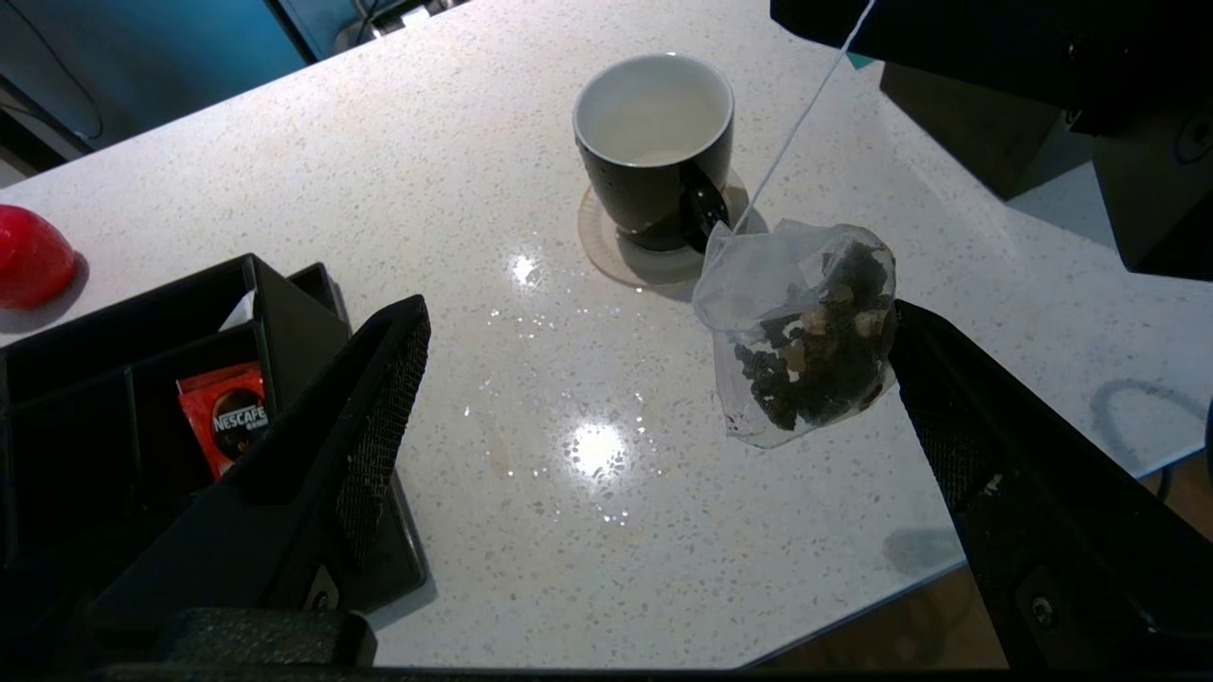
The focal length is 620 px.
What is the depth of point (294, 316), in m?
0.341
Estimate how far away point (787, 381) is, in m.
0.122
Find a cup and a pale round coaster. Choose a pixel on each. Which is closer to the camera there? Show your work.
Cup: pixel (655, 105), depth ≈ 36.6 cm
Pale round coaster: pixel (638, 266), depth ≈ 41.2 cm
Compare the depths: 36.6 < 41.2
Closer: cup
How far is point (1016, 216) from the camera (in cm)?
38.9
